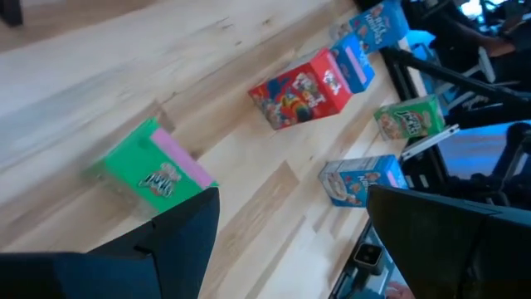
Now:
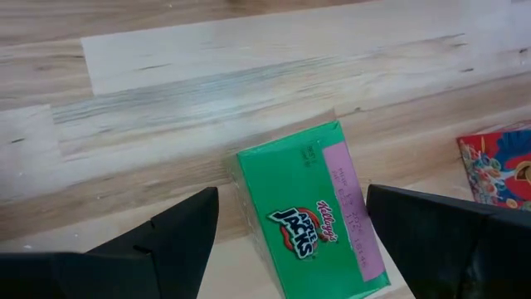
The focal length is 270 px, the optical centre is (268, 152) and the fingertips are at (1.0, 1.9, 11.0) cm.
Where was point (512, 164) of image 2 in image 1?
[278, 99]
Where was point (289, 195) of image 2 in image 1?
[144, 168]
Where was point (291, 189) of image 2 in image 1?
[143, 164]
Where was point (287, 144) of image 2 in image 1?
[130, 139]
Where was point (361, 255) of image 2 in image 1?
[197, 179]
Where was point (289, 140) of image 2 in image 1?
[131, 136]
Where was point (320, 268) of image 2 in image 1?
[178, 196]
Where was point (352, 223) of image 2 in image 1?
[184, 166]
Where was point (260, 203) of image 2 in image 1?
[131, 180]
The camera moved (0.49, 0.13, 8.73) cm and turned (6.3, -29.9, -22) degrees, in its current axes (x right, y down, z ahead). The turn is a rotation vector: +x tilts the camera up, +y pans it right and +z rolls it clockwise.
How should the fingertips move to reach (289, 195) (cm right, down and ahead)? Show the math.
In image 1: (144, 168)
Lens distortion: small
Without the rotation = (144, 168) rotated by (-6.3, 29.9, 22) degrees = (287, 177)
Shift in y = 177 - 195 = -18 px
Pixels from centre = 177 - 152 = 25 px
Depth = (focal length * move down - pixels from centre * move ahead) / shift = (270 * 0.13 - 25 * 8.73) / (-18) = (35.1 - 218.25) / (-18) = -183.15 / (-18) = 10.2 cm
Right of the camera = (x - centre x) * depth / focal length = (289 - 268) * 10.2 / 270 = 0.8 cm
Down from the camera = (y - centre y) * depth / focal length = (195 - 152) * 10.2 / 270 = 1.6 cm
From the fingertips = (right, down, depth) - fingertips = (0.8, 1.6, 10.2) - (1.0, 1.9, 11.0) = (-0.2, -0.3, -0.8) cm
Between the fingers? yes
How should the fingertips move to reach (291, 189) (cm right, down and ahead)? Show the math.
In image 1: (143, 164)
Lens distortion: small
Without the rotation = (143, 164) rotated by (-6.3, 29.9, 22) degrees = (287, 174)
Shift in y = 174 - 189 = -15 px
Pixels from centre = 174 - 152 = 22 px
Depth = (focal length * move down - pixels from centre * move ahead) / shift = (270 * 0.13 - 22 * 8.73) / (-15) = (35.1 - 192.06) / (-15) = -156.96 / (-15) = 10.5 cm
Right of the camera = (x - centre x) * depth / focal length = (291 - 268) * 10.5 / 270 = 0.9 cm
Down from the camera = (y - centre y) * depth / focal length = (189 - 152) * 10.5 / 270 = 1.4 cm
From the fingertips = (right, down, depth) - fingertips = (0.9, 1.4, 10.5) - (1.0, 1.9, 11.0) = (-0.1, -0.5, -0.5) cm
Between the fingers? yes
